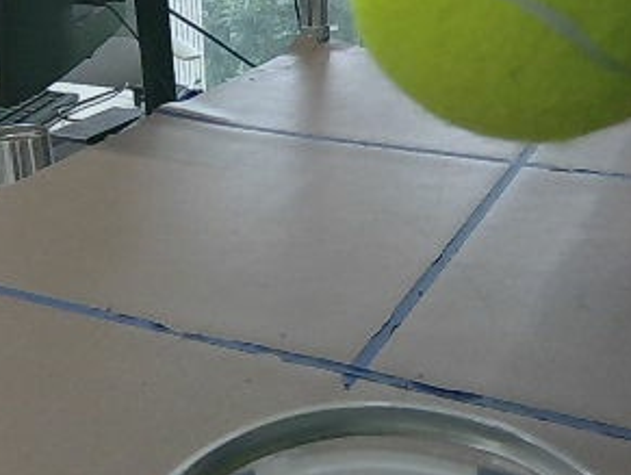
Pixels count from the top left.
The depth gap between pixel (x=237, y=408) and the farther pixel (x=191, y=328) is 8.6 cm.
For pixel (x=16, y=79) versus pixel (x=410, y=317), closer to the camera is pixel (x=410, y=317).
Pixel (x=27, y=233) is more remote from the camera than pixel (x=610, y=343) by 16.9 cm.
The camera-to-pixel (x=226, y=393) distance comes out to 58.4 cm.
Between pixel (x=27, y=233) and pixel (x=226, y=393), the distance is 29.6 cm.
